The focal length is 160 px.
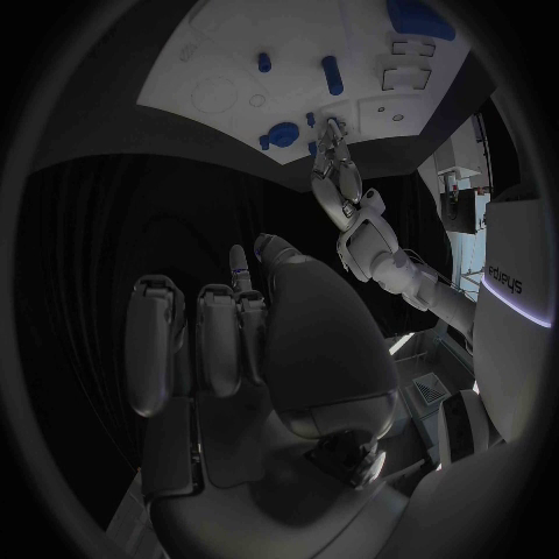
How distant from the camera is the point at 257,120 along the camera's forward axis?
21.5cm

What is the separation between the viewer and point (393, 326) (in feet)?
3.633

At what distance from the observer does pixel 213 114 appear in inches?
6.88

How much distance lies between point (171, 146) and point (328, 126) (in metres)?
0.291

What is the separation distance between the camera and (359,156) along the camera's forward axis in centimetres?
39.6

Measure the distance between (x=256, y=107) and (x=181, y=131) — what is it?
0.430 feet

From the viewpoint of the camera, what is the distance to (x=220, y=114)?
0.180 meters

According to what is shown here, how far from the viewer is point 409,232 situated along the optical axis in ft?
3.134

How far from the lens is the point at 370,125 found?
0.221m

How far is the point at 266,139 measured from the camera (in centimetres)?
26.4

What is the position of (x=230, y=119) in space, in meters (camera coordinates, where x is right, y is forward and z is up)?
(-0.074, 0.197, 0.207)

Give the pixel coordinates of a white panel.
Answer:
[512, 281]

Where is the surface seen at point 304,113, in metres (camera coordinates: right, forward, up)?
(0.050, 0.210, 0.230)

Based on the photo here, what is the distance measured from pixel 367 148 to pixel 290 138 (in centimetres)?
25.2

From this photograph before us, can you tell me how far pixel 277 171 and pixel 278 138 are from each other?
0.260 metres
